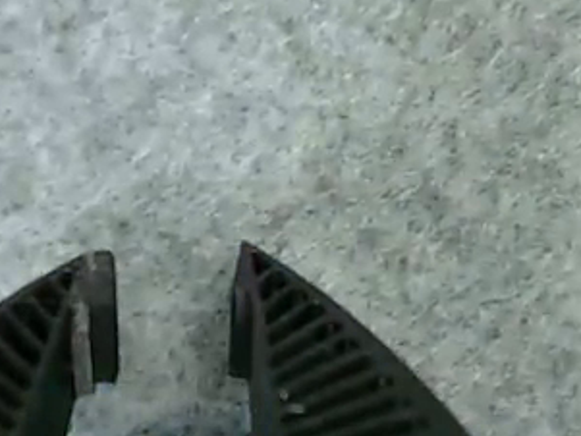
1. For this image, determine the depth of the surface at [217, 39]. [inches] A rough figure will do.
Approximately 5 inches.
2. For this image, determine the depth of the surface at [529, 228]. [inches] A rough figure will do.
Approximately 6 inches.
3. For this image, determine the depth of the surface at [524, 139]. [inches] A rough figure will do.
Approximately 6 inches.
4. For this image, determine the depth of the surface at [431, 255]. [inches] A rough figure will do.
Approximately 6 inches.
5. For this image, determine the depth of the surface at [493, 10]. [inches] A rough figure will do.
Approximately 6 inches.
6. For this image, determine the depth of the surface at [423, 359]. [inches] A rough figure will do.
Approximately 6 inches.
